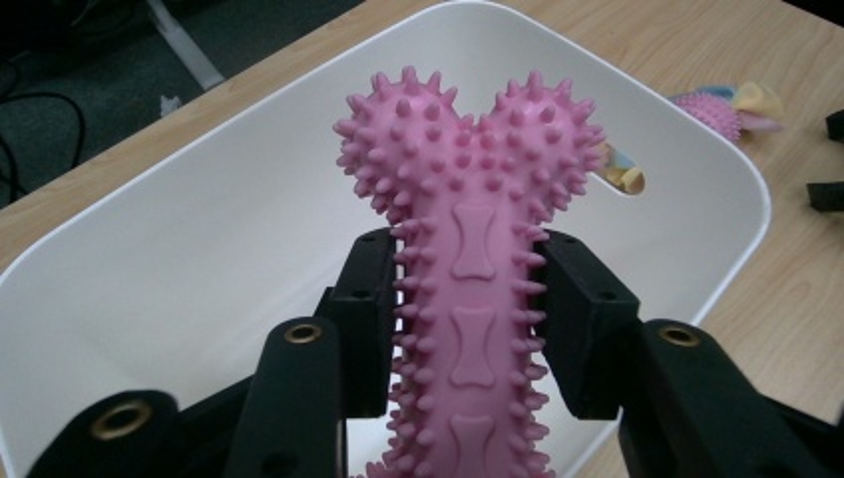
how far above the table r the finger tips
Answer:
7.1 inches
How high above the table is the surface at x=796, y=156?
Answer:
0.0 inches
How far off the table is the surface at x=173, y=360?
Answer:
2.0 inches
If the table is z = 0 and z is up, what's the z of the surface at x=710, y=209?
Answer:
4.9 inches
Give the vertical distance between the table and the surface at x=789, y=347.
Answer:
0.0 inches
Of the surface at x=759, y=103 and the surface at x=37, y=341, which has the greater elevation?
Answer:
the surface at x=37, y=341
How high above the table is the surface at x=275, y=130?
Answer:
5.3 inches
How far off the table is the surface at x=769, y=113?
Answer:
1.1 inches
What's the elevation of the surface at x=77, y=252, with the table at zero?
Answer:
5.5 inches
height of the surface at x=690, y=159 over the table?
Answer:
5.3 inches
